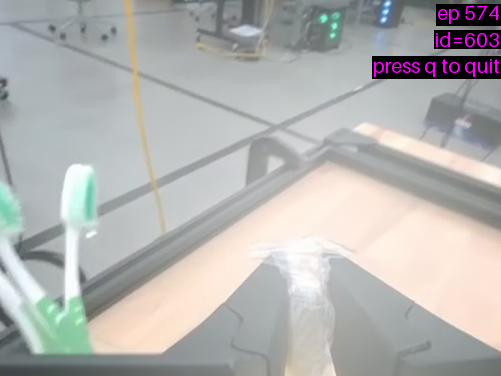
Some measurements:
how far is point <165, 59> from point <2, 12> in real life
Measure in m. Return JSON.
{"answer_m": 2.08}
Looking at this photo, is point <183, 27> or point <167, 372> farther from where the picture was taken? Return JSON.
{"answer": "point <183, 27>"}
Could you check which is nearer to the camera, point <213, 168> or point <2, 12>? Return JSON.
{"answer": "point <213, 168>"}
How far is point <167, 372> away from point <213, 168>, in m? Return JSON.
{"answer_m": 2.18}
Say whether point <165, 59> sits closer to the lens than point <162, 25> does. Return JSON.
{"answer": true}
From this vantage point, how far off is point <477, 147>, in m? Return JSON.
{"answer_m": 2.74}
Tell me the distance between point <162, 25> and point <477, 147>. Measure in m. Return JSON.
{"answer_m": 3.72}
